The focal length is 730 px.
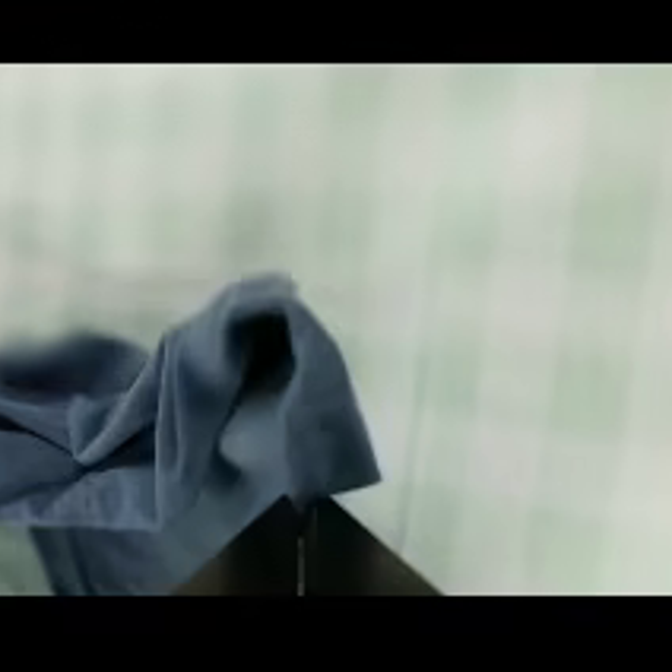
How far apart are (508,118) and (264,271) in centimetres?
17.7

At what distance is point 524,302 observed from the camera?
40.3 cm

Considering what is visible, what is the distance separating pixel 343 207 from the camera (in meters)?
0.46

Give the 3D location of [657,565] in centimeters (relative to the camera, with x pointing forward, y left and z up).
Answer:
(37.0, -16.1, -11.5)

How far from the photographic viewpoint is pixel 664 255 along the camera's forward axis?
1.212 ft

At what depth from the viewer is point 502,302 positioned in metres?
0.41

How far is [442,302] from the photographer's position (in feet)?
1.39

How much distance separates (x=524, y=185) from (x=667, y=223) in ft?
0.24

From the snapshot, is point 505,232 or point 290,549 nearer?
point 290,549

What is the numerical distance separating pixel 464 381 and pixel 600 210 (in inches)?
4.51

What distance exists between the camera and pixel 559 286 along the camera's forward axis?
394mm

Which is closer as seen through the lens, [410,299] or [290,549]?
[290,549]

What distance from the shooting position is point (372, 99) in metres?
0.45

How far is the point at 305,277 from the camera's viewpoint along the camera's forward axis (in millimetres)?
468

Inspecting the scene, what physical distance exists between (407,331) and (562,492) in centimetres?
12.5

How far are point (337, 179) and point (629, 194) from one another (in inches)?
6.63

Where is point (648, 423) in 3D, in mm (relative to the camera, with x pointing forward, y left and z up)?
(373, -156, -44)

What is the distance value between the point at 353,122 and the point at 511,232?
0.12m

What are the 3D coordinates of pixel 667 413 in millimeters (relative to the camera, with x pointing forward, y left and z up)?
(370, -164, -39)

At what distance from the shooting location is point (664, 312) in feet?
1.21
